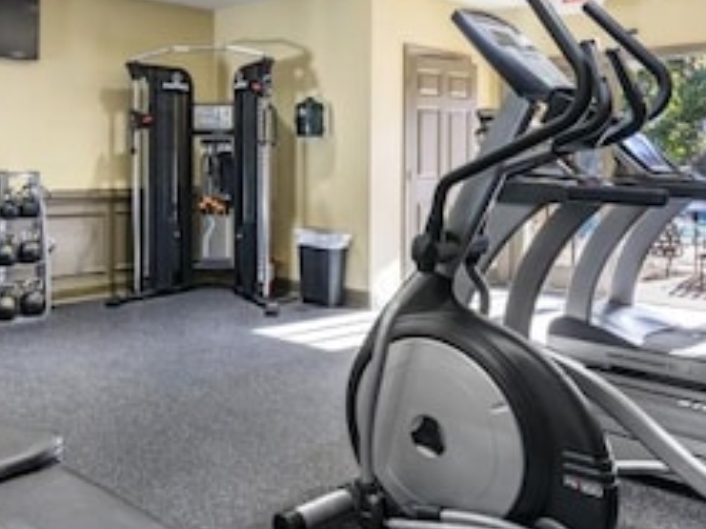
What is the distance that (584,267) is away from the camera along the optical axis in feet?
14.2

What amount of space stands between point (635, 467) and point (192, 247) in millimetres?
4551

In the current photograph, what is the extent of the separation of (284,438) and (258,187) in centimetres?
329

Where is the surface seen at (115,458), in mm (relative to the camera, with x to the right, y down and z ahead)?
(-978, 779, 3071)

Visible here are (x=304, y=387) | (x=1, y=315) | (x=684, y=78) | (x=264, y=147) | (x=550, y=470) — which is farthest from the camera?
(x=684, y=78)

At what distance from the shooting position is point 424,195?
678cm

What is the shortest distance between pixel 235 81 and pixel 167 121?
74 centimetres

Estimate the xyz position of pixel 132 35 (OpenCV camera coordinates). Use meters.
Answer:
(-2.00, -2.06, 6.43)

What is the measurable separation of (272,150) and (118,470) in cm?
430

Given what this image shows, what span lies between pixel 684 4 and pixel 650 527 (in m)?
5.06

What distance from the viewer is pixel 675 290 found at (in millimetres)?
7738

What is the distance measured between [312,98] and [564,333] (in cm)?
308

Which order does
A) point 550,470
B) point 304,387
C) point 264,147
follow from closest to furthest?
point 550,470 → point 304,387 → point 264,147

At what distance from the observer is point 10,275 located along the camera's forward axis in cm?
552

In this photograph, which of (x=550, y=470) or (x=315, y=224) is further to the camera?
(x=315, y=224)

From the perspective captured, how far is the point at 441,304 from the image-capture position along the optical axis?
2513 millimetres

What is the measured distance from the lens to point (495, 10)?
24.1ft

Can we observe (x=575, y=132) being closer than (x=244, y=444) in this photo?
Yes

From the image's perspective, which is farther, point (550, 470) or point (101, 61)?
point (101, 61)

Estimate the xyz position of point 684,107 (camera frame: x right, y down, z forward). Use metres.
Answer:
(2.93, -1.51, 7.71)

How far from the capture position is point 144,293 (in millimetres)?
6339

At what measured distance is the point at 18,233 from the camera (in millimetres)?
5492

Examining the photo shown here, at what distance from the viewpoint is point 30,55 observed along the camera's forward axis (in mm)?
5515
